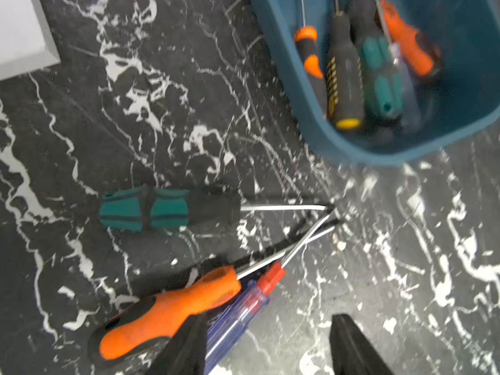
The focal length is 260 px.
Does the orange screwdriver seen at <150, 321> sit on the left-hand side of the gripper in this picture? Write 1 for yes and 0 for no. 1
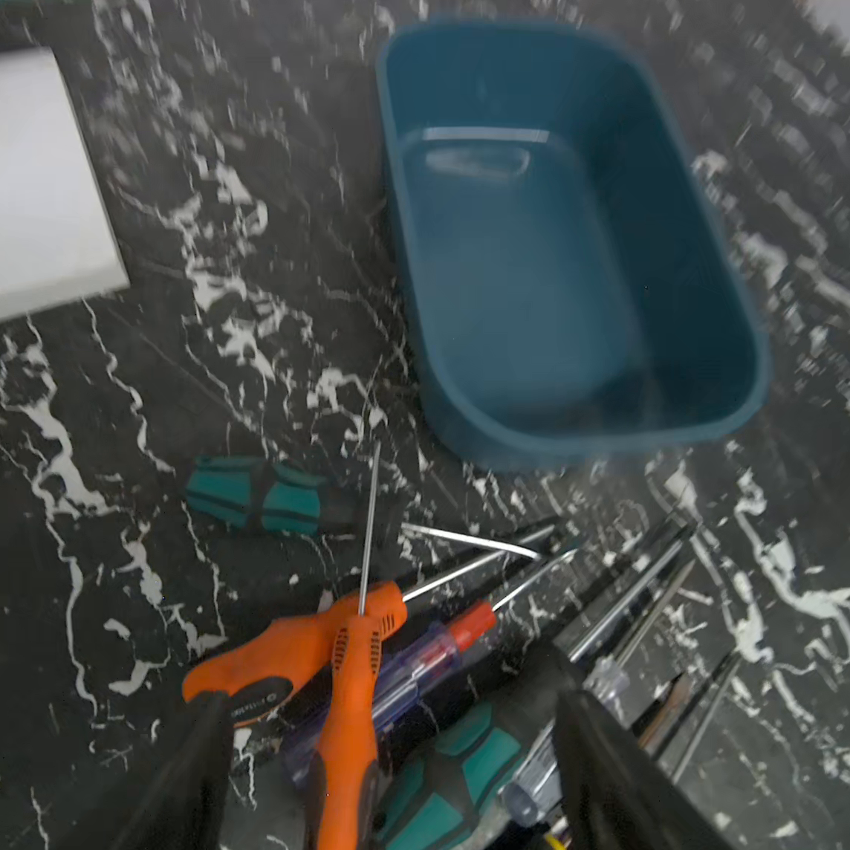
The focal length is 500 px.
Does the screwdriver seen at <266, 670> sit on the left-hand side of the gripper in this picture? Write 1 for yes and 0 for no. 1
